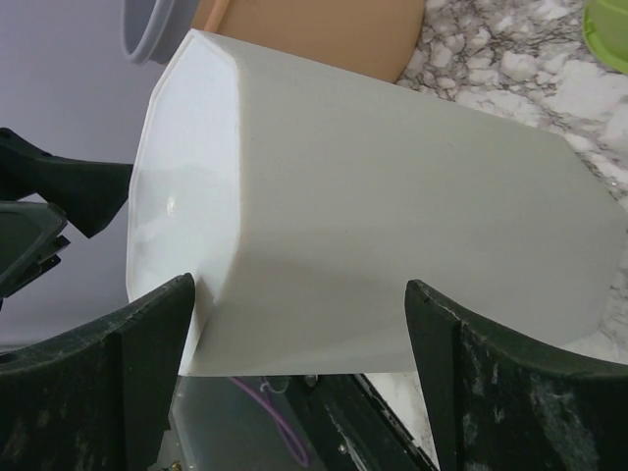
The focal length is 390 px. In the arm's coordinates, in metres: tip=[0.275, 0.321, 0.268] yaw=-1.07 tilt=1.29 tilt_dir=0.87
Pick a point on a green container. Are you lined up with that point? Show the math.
Green container: pixel (604, 24)
Where the gripper would land, going straight down: (302, 288)
Gap right in the image ≈ 0.071 m
Gap up in the image ≈ 0.182 m
Image right, in the arm's axes = (cos(yaw), sin(yaw)) = (cos(-1.07), sin(-1.07)) = (0.480, -0.877)
Image up, in the arm's axes = (-sin(yaw), cos(yaw)) = (0.877, 0.480)
Move = gap right * image right + gap up * image up = 0.071 * (0.480, -0.877) + 0.182 * (0.877, 0.480) = (0.194, 0.025) m
Goal = tip + move = (0.275, 0.321) + (0.194, 0.025) = (0.469, 0.346) m
Length of the move = sqrt(0.194^2 + 0.025^2) = 0.196 m
Lined up (within 0.02 m)? 0.196 >= 0.02, so no
